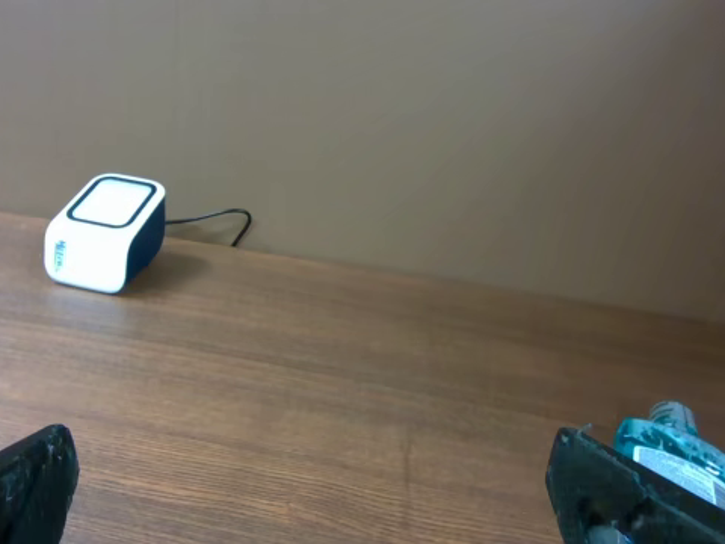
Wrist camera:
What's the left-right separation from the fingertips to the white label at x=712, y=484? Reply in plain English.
Should be 258 millimetres to the right.
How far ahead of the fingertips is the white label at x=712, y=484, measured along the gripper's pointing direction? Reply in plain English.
159 millimetres ahead.
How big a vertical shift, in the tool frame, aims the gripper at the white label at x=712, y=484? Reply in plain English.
Jog 185 millimetres down.
